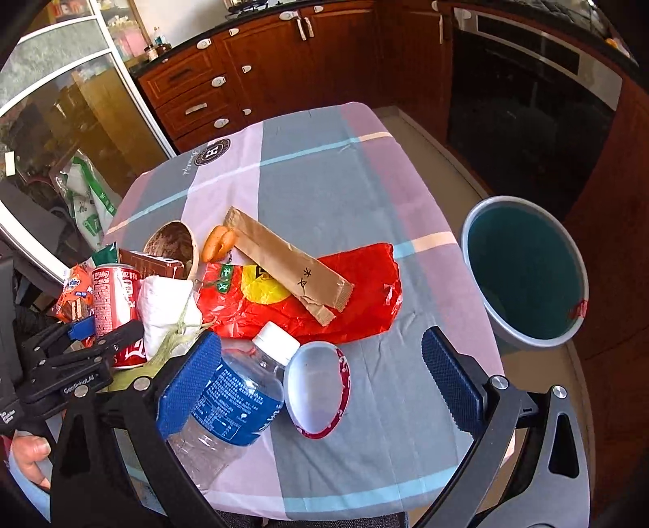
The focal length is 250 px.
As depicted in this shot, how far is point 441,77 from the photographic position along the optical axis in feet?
2.254

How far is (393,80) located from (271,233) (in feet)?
4.366

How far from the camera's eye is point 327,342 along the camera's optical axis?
0.620 ft

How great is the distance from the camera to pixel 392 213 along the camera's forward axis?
0.261 m

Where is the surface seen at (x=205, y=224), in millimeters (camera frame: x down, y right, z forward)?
(-50, -159, 314)

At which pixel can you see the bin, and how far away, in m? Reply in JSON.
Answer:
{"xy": [527, 280], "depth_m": 0.354}

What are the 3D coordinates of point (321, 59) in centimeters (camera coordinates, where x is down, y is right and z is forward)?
(-97.9, 0.0, 92.4)

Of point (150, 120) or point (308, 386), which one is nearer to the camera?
point (308, 386)

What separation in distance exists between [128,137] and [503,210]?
51.43 inches

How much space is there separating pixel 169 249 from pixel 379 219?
0.856ft

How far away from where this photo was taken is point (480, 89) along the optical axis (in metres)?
0.536

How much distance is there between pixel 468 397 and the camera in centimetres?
6.2

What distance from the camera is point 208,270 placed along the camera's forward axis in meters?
0.245

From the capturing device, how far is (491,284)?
17.84 inches

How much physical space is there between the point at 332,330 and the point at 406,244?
0.115m

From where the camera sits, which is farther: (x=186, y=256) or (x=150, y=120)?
(x=150, y=120)

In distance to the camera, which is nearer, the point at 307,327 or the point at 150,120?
the point at 307,327

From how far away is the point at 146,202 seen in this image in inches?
15.68
